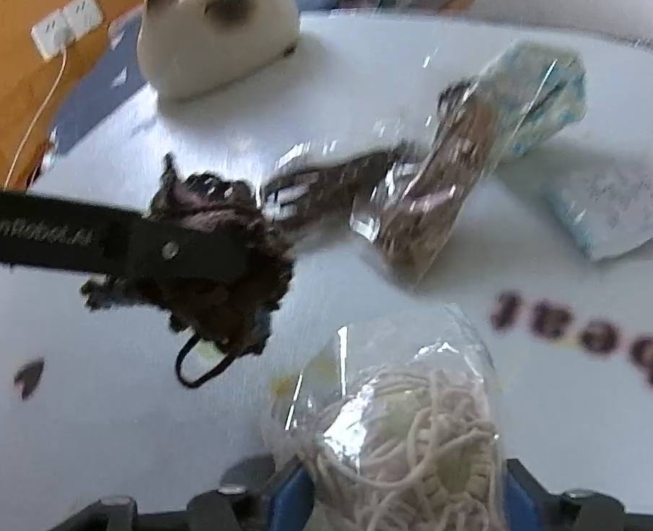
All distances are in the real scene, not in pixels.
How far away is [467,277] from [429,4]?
3.481ft

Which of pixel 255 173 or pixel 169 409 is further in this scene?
pixel 255 173

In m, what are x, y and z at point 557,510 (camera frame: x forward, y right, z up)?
(0.086, 0.043, -0.045)

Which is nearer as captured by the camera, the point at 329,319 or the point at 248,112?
the point at 329,319

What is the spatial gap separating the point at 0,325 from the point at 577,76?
447 millimetres

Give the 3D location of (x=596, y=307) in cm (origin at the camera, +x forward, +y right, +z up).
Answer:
(24.2, 13.3, -1.8)

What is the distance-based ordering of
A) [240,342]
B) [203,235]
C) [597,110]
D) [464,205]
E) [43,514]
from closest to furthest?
[203,235], [240,342], [43,514], [464,205], [597,110]

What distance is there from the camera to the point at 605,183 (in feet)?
0.943

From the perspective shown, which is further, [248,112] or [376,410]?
[248,112]

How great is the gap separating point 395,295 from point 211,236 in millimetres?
132

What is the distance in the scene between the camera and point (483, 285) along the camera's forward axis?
271mm

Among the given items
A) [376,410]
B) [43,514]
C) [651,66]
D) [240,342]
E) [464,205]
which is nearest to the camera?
[376,410]

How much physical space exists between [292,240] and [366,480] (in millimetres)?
222

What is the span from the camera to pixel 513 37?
0.460 m

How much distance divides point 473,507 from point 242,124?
401mm

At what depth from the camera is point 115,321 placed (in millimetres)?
330

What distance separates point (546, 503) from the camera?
0.292ft

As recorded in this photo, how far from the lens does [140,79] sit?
90.3 cm

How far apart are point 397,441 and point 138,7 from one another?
129.7 cm

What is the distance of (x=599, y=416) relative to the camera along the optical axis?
0.204 meters

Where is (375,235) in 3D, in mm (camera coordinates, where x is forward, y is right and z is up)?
(296, 27, 16)

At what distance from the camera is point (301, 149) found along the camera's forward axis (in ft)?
1.321

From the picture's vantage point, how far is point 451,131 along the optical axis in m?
0.290
